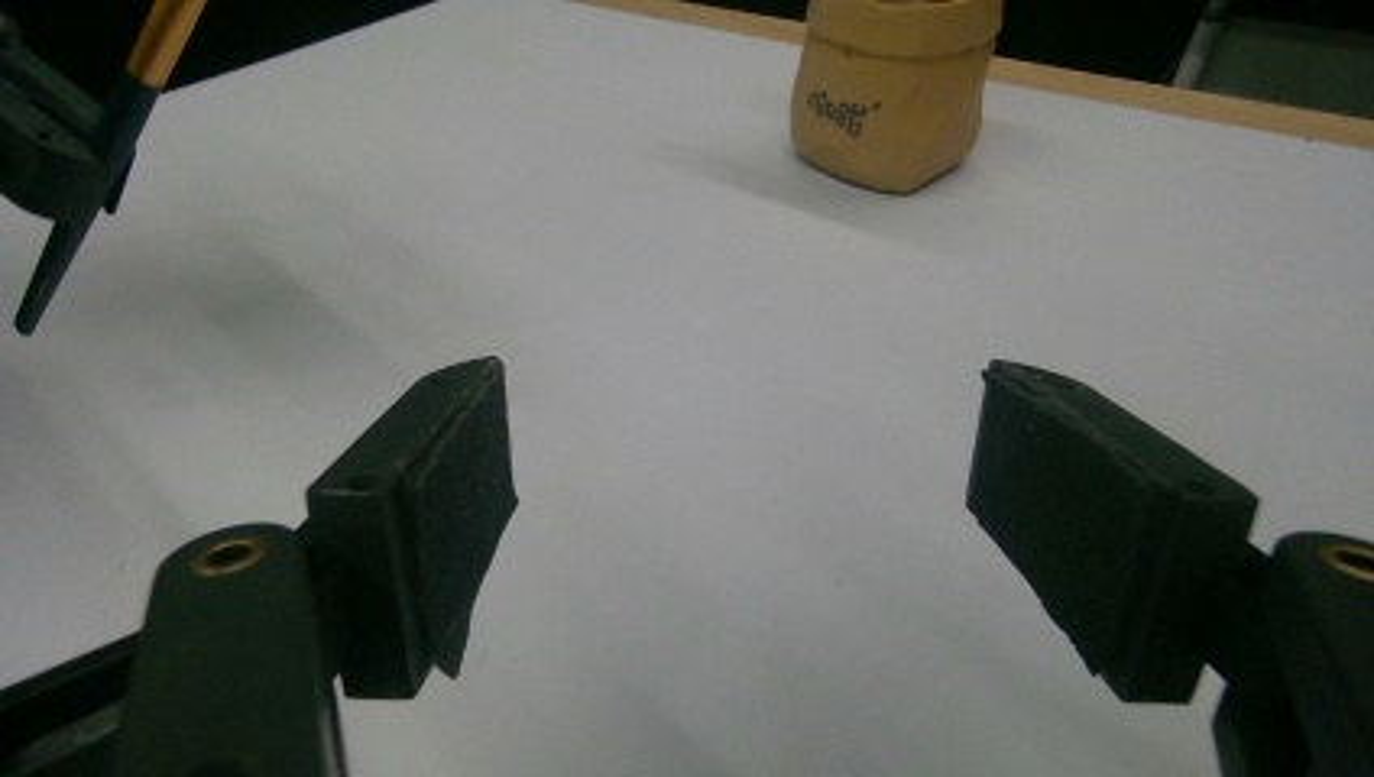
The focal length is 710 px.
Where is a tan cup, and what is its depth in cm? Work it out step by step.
Pixel: (896, 53)
Opposite edges: (797, 69), (979, 103)
Span in pixels = √((979 - 797)² + (103 - 69)²) = 185 px
True span ≈ 7.7 cm
Distance = focal length × true span / span in pixels = 710 × 7.7 / 185 = 29.6 cm
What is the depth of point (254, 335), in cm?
27.0
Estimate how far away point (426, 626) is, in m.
0.073
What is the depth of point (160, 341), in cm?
27.1
